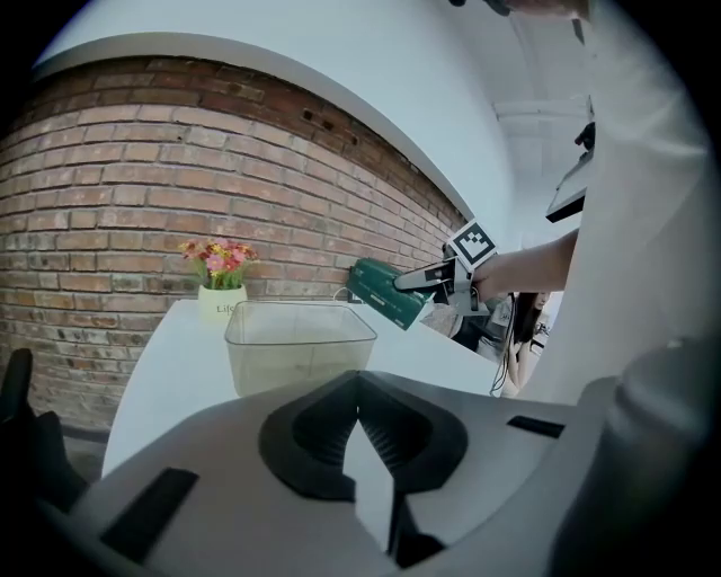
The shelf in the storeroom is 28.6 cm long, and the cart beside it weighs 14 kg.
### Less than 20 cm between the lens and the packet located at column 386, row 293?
no

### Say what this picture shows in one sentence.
A wide-angle view from a gripper shows a white table with a clear plastic container and a pot of flowers in front of a brick wall, while a second gripper holds a dark green object.

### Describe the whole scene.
A white table stands against a brick wall, with an empty clear container and a pale pot of colorful flowers on it. On the right, a person's arm reaches in with a second gripper that carries a black-and-white square marker and holds a dark green object. The near gripper's dark jaws fill the bottom of the view.

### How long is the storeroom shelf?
28.6 cm

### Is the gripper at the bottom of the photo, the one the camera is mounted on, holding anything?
No, the near gripper does not appear to be holding anything.

